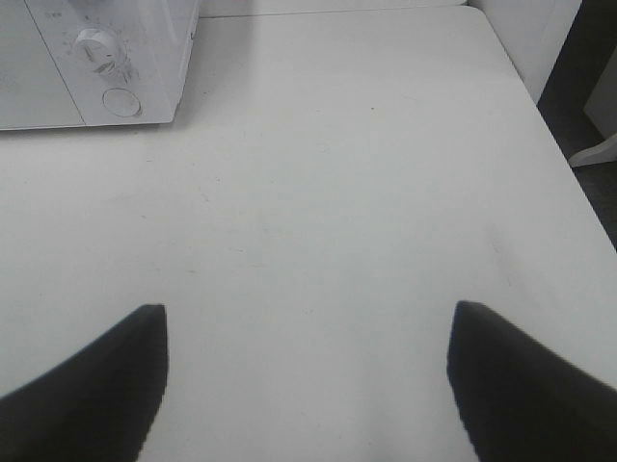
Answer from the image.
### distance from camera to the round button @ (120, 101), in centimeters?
Roughly 48.9 centimeters from the viewpoint.

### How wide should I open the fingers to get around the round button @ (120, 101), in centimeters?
I'd estimate 3.6 centimeters.

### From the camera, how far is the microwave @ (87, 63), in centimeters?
Roughly 43.6 centimeters from the viewpoint.

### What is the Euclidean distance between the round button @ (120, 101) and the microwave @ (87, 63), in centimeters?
Approximately 5.8 centimeters.

